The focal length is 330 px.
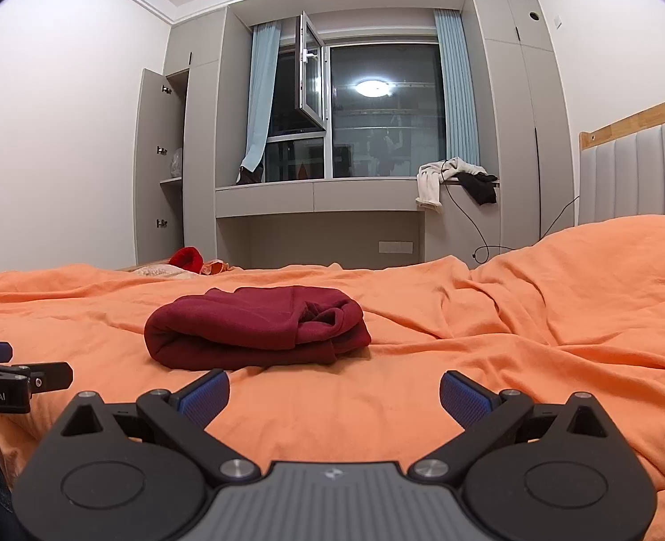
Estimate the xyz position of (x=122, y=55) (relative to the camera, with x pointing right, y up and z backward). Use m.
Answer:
(-1.525, 1.619, -1.662)

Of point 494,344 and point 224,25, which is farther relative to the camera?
point 224,25

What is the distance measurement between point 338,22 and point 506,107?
5.526ft

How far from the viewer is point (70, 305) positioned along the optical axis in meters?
0.522

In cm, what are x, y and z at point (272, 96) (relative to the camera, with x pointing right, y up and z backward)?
(-49.6, 144.3, -243.1)

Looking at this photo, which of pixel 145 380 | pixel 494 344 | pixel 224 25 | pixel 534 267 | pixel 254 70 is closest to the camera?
pixel 145 380

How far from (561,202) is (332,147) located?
5.996ft

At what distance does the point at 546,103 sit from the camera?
1.648m

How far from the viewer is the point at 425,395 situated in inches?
9.51

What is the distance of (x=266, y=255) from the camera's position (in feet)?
8.716

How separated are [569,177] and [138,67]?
123.38 inches

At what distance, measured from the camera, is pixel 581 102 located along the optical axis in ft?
4.618

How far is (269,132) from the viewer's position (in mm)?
2671

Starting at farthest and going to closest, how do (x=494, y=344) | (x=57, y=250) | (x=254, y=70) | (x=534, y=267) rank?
(x=254, y=70) → (x=57, y=250) → (x=534, y=267) → (x=494, y=344)

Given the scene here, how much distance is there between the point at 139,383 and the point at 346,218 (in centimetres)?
230.4

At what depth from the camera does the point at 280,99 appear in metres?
2.650

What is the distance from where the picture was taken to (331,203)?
2011 mm

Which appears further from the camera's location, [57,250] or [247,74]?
[247,74]

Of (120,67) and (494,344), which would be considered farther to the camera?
(120,67)

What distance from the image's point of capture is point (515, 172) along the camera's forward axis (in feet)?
5.725

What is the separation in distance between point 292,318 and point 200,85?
8.177 feet

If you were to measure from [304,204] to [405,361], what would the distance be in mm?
1812

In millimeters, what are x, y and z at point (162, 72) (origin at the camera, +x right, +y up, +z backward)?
(-1415, 1696, -2134)
